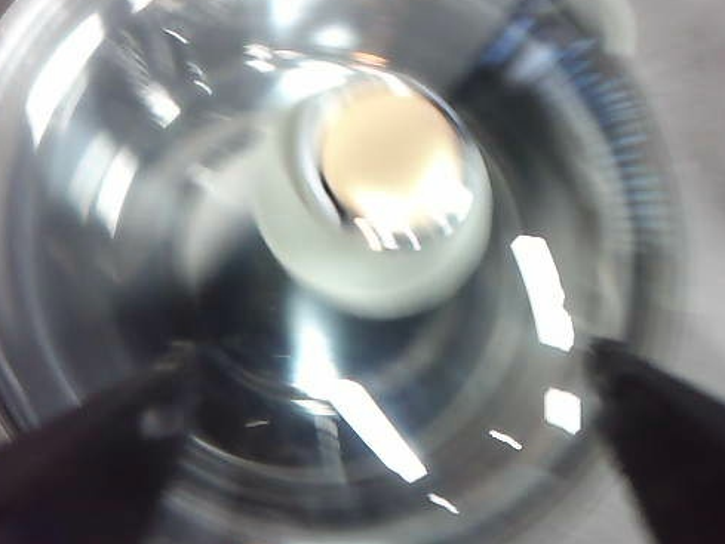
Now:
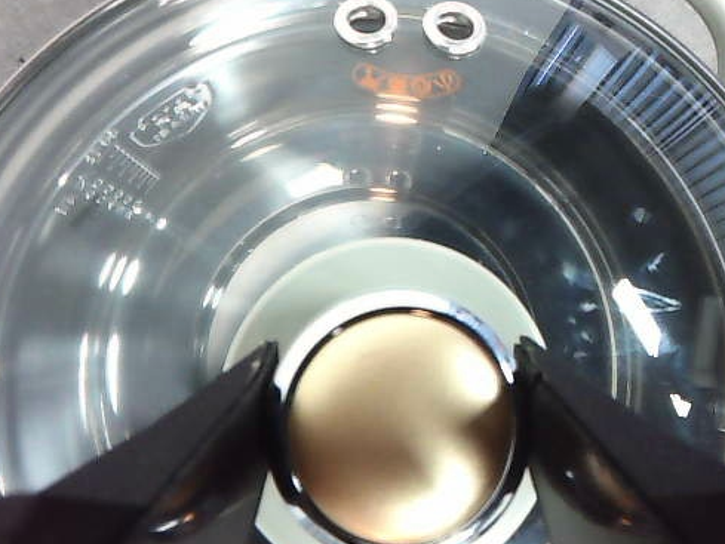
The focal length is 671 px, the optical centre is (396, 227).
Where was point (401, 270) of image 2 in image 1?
[387, 73]
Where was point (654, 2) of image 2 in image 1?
hidden
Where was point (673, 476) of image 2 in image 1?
on the gripper
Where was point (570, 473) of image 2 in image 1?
on the gripper
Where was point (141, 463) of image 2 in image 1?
on the gripper
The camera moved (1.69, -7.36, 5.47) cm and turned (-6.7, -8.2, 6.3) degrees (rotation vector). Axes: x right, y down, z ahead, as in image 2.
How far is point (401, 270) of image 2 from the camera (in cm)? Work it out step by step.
Same point in image 1: (387, 73)
Lens distortion: small
Without the rotation = (387, 73) rotated by (6.7, 8.2, -6.3) degrees = (463, -17)
Parallax in y = -17 - 270 = -287 px
Pixels from centre = -17 - 227 = -244 px
Depth = (focal length · move down - pixels from centre · move ahead) / parallax = (671 · (-7.36) - (-244) · 5.47) / (-287) = (-4938.56 - (-1334.68)) / (-287) = -3603.88 / (-287) = 12.6 cm
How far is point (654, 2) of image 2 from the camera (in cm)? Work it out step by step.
Same point in image 1: hidden, so can't triangulate
Depth ≈ 33.7 cm
